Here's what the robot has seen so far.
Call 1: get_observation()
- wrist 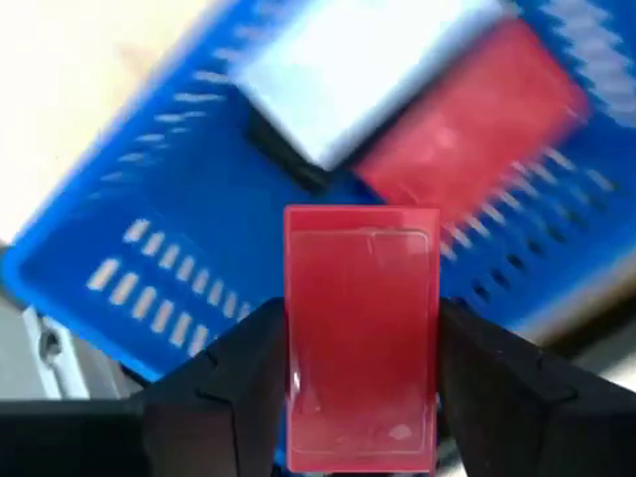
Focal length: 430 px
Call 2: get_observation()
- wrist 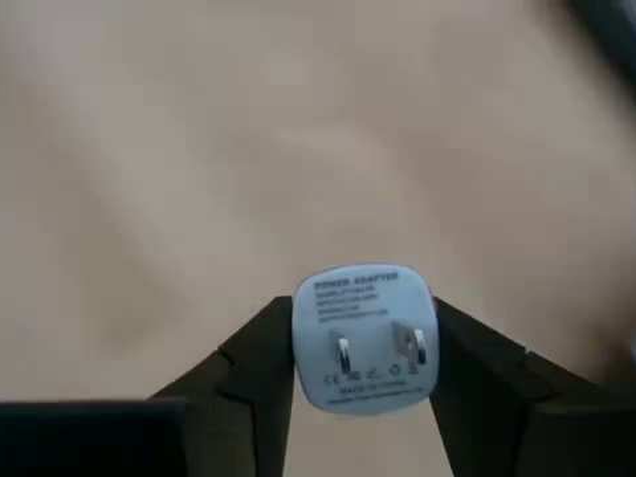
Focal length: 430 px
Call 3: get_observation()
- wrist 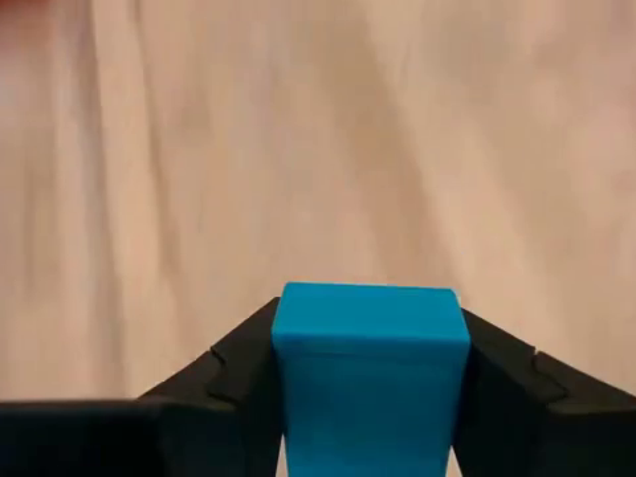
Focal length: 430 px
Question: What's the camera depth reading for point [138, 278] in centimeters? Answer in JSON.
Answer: {"value_cm": 32.1}

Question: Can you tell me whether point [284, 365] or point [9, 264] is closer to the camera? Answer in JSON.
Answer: {"value": "point [284, 365]"}

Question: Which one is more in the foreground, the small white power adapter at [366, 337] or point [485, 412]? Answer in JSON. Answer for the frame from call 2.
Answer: {"value": "point [485, 412]"}

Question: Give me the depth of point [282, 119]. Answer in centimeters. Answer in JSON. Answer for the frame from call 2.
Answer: {"value_cm": 25.4}

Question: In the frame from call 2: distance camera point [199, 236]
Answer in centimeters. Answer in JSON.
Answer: {"value_cm": 23.6}

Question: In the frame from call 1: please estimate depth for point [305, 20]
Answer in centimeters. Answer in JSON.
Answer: {"value_cm": 10.6}

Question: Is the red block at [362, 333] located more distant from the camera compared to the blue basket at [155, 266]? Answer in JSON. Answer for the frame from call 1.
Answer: {"value": false}

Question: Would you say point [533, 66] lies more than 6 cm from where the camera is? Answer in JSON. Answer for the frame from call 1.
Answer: {"value": true}

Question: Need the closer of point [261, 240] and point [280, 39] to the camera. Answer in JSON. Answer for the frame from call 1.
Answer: {"value": "point [280, 39]"}

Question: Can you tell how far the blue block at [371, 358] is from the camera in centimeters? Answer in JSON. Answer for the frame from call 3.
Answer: {"value_cm": 7.7}

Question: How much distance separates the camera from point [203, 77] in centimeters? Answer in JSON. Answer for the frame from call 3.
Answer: {"value_cm": 36.8}

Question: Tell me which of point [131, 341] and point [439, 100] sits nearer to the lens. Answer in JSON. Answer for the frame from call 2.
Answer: {"value": "point [131, 341]"}

